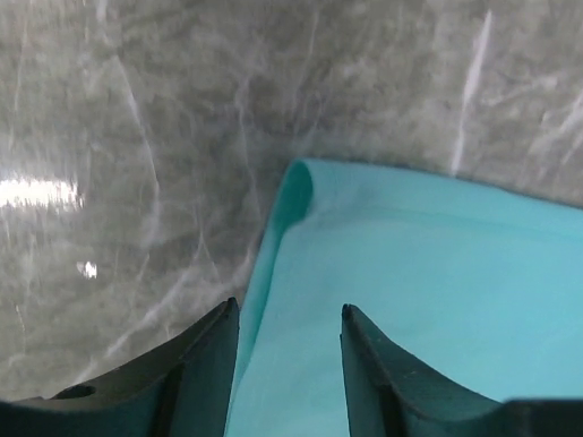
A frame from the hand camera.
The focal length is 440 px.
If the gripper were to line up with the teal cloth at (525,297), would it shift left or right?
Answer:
That's right.
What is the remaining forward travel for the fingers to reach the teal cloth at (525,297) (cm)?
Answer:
Approx. 6.3 centimetres.
